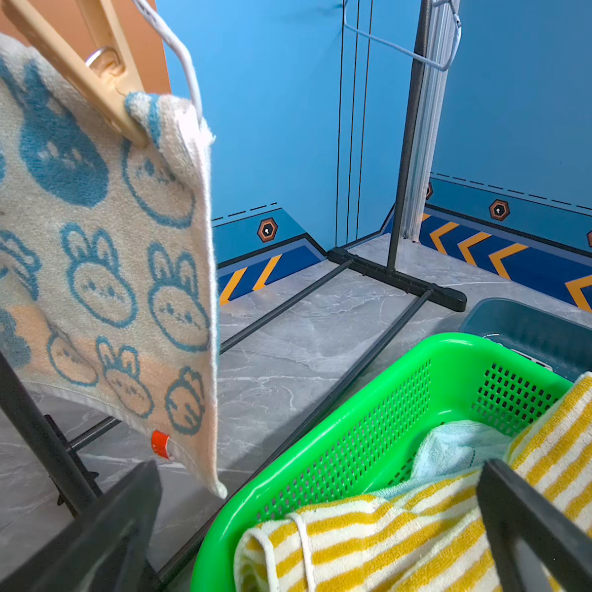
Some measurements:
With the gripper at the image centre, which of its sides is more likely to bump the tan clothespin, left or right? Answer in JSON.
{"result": "left"}
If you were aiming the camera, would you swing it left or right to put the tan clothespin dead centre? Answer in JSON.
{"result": "left"}
